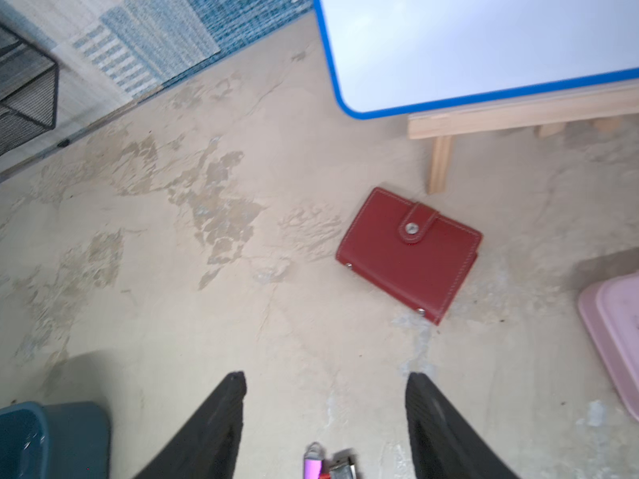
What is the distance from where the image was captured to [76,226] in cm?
46.2

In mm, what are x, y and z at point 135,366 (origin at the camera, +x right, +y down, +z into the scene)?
(-223, 143, 331)

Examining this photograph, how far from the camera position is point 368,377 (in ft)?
0.774

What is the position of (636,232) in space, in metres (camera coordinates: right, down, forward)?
(0.238, -0.005, 0.197)

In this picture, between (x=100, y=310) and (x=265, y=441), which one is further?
(x=100, y=310)

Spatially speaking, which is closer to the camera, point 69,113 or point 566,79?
point 566,79

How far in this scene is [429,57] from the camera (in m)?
0.171

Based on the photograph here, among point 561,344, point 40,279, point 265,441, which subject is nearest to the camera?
point 561,344

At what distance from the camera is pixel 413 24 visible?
6.37 inches

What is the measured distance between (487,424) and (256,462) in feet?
0.653

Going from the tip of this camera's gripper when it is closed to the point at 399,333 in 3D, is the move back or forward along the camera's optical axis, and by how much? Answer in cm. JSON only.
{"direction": "forward", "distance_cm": 14.1}

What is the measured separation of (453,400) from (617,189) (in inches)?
8.00

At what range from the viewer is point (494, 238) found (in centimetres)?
23.1

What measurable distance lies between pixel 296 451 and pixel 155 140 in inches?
18.14

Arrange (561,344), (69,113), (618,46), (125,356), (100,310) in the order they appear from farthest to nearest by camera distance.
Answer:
(69,113) > (100,310) > (125,356) > (561,344) > (618,46)

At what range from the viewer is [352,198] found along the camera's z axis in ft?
0.946

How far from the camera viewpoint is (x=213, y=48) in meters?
0.462

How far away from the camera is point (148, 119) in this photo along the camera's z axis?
1.551 ft

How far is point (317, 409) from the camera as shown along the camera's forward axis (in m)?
0.243

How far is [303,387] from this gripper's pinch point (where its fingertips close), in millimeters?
177

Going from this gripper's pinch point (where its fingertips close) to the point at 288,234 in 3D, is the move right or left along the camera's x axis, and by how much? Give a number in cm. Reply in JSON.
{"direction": "left", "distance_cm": 3.8}

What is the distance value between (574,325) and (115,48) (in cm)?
68.1

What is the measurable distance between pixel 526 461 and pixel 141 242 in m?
0.469

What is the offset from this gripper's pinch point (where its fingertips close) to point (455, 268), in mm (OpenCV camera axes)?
(109, -28, 124)

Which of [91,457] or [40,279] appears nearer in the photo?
[91,457]

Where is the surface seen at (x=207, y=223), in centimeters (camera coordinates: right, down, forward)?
(-14.6, -1.9, 35.5)

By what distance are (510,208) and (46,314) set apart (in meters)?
0.633
